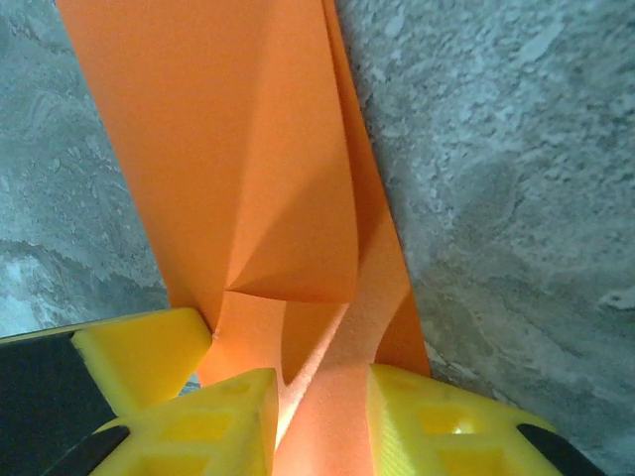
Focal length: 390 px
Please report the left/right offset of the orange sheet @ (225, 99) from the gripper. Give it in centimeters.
left: 2.3
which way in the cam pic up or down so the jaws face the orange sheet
up
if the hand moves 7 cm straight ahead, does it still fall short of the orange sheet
nope
